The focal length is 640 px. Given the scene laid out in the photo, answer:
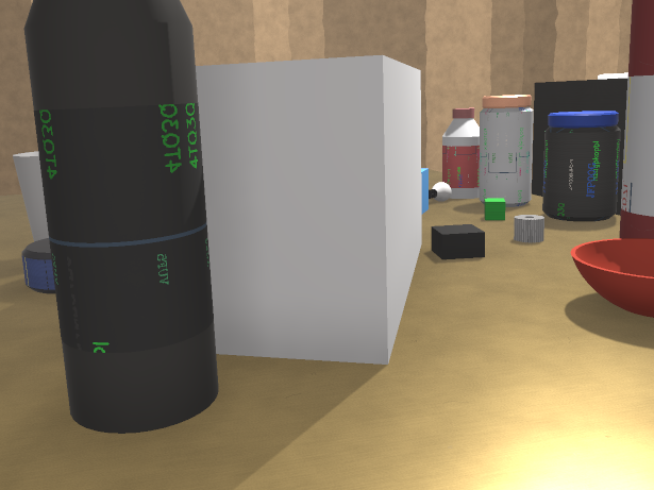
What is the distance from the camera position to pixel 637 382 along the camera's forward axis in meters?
0.340

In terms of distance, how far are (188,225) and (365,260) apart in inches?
4.16

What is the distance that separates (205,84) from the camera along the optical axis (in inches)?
13.87

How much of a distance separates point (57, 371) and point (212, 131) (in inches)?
6.54

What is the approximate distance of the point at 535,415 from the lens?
30.9 cm

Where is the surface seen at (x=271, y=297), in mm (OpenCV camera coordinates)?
(-32, 30, 374)

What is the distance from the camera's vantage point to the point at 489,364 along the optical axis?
0.366 m

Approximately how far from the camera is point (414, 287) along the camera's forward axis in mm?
510

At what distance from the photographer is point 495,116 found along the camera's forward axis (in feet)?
2.650

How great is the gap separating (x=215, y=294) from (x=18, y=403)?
119 mm

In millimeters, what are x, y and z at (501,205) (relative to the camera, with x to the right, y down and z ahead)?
(200, -45, 749)

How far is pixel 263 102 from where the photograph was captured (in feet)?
1.143

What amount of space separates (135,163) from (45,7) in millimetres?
75

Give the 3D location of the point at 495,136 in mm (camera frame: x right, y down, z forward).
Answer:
(210, -136, 813)

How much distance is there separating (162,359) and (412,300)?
0.229 meters

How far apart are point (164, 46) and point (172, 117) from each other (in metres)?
0.031

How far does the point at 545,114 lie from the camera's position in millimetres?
1329

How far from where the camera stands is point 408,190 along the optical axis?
1.625 ft
